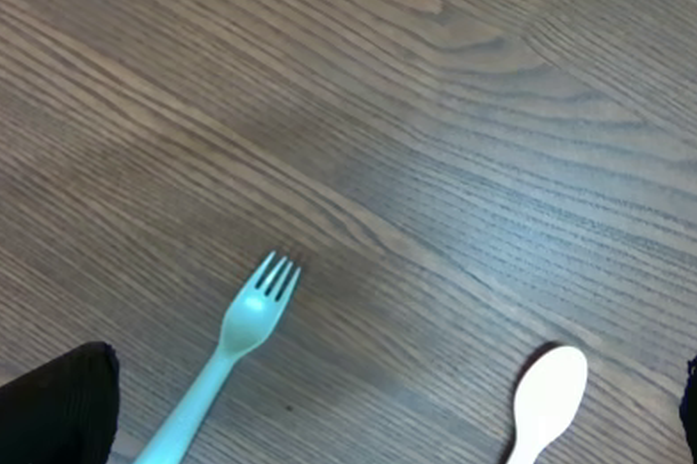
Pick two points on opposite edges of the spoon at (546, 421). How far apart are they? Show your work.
True size ≈ 2.9 cm
Endpoints: (515, 410), (567, 428)
Size in pixels = √((567 − 515)² + (428 − 410)²) = 55 px
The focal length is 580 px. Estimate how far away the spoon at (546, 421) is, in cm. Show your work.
Distance = focal length × true size ÷ size in pixels = 580 × 2.9 ÷ 55 = 30.6 cm
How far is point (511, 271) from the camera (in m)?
0.314
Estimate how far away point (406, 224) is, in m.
0.313
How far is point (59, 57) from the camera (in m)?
0.311
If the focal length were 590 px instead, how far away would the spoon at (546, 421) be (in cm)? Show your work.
Distance = focal length × true size ÷ size in pixels = 590 × 2.9 ÷ 55 = 31.1 cm
